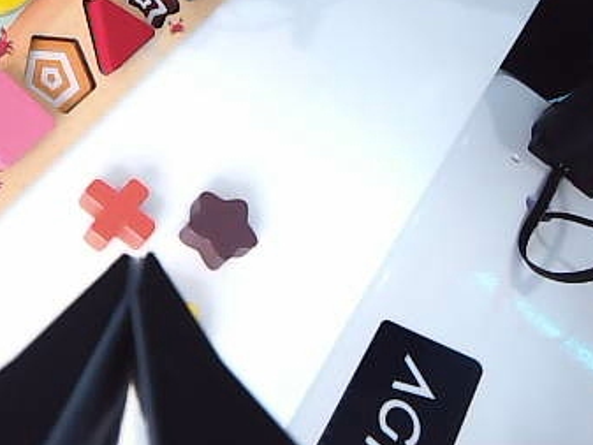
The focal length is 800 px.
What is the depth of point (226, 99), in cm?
46.6
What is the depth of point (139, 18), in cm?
44.4
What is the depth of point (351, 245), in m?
0.464
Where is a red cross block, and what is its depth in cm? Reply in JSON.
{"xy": [117, 210], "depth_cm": 38.8}
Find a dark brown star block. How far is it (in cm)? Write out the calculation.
Pixel: (219, 231)
Edges: (194, 201), (245, 252)
Size in the image = sqrt((245 - 194)^2 + (252 - 201)^2) = 72 px
Actual size: about 3.7 cm
Depth = focal length * actual size / size in the image = 800 * 3.7 / 72 = 41.1 cm
